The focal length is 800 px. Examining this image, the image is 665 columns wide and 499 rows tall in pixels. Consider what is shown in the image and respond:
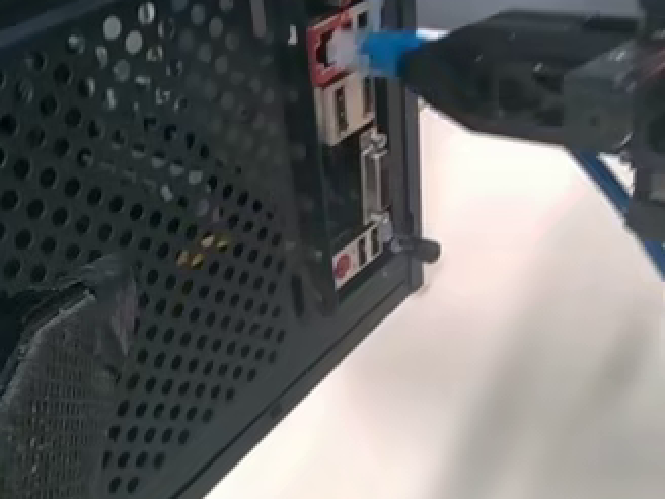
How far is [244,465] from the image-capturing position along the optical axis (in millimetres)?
278

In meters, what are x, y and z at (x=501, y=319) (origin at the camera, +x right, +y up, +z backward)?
(0.069, -0.029, -0.328)

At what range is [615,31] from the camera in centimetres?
17.7

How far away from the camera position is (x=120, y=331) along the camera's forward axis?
3.83 inches

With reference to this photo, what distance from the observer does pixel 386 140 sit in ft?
0.97

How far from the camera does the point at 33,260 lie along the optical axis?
0.19 meters

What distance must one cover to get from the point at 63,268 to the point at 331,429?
12.8 cm

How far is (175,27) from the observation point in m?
0.20

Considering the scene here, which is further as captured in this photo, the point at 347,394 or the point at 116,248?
the point at 347,394

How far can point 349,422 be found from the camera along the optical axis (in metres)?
0.29

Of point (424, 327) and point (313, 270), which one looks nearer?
point (313, 270)

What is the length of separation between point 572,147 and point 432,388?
0.533ft

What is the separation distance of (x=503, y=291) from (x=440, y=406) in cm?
7.2

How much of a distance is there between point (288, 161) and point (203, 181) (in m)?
0.04

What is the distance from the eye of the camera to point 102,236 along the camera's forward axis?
202 millimetres

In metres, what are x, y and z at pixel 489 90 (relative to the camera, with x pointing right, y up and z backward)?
(0.039, 0.040, -0.197)

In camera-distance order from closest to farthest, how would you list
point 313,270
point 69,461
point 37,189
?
point 69,461, point 37,189, point 313,270
